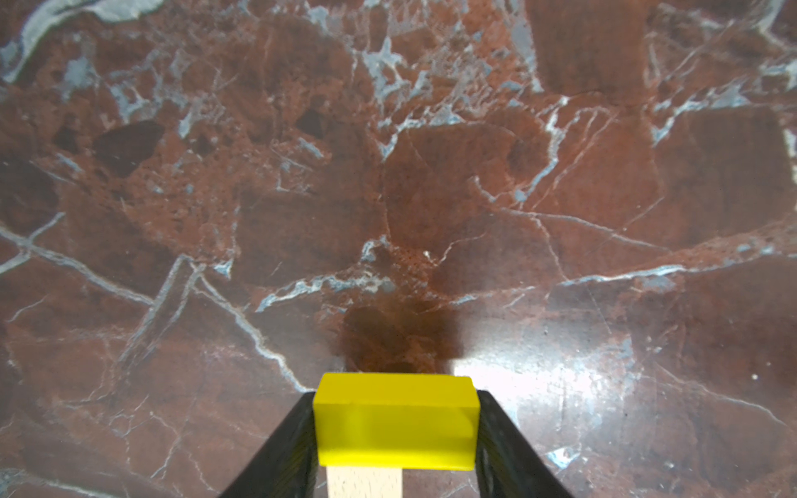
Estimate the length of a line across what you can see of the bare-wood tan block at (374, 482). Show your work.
True span: about 2.9 cm
Opposite edges: (326, 482), (402, 482)
Span in the image = 402 - 326 = 76 px
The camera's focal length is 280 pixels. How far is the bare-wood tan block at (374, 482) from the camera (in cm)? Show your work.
Depth = focal length * true span / span in the image = 280 * 2.9 / 76 = 10.7 cm
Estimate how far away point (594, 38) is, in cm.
8.7
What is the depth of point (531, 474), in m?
0.061
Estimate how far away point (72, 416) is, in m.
0.125
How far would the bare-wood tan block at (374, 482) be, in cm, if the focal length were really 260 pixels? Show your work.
Depth = focal length * true span / span in the image = 260 * 2.9 / 76 = 9.9 cm
